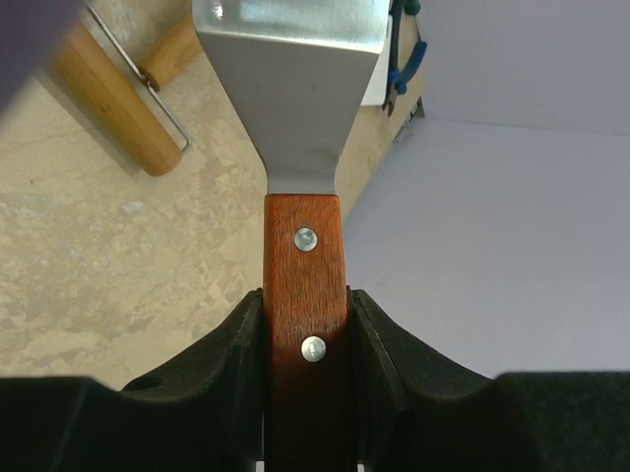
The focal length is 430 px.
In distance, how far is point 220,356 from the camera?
0.316ft

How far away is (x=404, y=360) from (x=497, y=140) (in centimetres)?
68.6

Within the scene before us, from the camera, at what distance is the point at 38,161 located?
25.0cm

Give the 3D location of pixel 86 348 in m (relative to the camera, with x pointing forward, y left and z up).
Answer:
(0.301, 0.164, -0.080)

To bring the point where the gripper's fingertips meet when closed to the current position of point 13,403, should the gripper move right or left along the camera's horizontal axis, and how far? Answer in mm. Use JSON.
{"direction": "left", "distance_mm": 24}

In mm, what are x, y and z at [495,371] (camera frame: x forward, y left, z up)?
(452, -192, -144)

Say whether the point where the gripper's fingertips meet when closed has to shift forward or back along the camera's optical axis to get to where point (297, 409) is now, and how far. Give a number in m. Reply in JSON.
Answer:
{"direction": "back", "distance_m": 0.044}

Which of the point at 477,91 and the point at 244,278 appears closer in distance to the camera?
the point at 244,278

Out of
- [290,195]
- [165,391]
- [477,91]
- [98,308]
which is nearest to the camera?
[165,391]

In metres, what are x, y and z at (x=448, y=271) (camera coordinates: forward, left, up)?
(0.555, -0.173, -0.047)

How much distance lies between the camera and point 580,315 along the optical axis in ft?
1.533

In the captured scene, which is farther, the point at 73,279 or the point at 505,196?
the point at 505,196

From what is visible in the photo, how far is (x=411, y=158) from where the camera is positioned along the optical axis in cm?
73.8

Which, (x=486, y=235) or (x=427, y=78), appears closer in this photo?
(x=486, y=235)

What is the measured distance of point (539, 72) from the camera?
0.581 meters

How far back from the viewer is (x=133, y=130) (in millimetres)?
267

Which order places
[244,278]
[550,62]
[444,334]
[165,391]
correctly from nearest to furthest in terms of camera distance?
[165,391] → [244,278] → [444,334] → [550,62]

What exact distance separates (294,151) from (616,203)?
596mm

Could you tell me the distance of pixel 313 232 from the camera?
12.2cm

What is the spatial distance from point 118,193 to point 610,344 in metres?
0.487

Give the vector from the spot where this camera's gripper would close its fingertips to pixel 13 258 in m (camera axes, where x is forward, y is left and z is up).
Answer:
(0.101, 0.176, 0.015)

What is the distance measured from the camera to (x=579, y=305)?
1.562 ft

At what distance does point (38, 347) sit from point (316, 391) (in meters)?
0.246

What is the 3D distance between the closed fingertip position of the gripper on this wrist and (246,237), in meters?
0.281

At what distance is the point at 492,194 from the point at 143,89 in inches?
19.98

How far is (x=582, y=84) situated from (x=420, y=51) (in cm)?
22.0

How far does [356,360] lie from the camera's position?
0.109 metres
